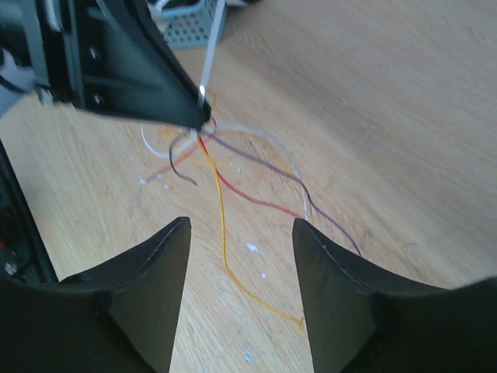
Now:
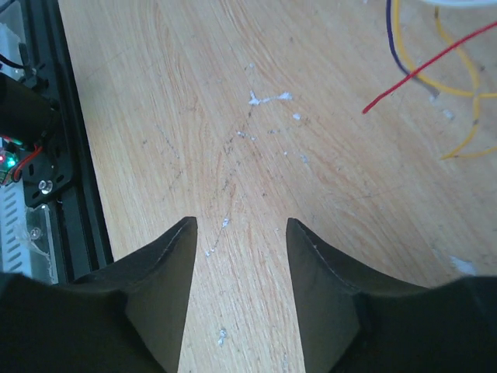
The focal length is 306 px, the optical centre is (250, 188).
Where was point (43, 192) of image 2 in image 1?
[9, 272]
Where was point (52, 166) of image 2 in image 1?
[13, 253]
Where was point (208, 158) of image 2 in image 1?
[119, 222]
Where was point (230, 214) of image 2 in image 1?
hidden
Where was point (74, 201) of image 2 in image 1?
[34, 273]
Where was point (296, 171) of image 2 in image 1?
[169, 218]
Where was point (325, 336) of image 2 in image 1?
on the gripper
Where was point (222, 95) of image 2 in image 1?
[123, 182]
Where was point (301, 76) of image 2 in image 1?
[166, 162]
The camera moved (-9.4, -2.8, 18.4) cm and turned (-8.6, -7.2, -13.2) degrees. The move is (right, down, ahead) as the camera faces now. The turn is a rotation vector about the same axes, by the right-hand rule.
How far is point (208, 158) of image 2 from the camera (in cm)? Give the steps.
Match in image 1: (119, 222)
Lens distortion: small
With the camera's turn undone = (119, 222) rotated by (8.6, 7.2, 13.2) degrees = (163, 151)
Parallax in x = 163 - 208 = -45 px
Pixels from centre = 163 - 250 = -87 px
Depth = (focal length * move right - pixels from centre * move ahead) / parallax = (306 * (-9.4) - (-87) * 18.4) / (-45) = (-2876.4 - (-1600.8)) / (-45) = -1275.6 / (-45) = 28.3 cm
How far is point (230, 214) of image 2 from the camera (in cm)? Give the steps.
Match in image 1: hidden, so can't triangulate
Depth ≈ 25.4 cm
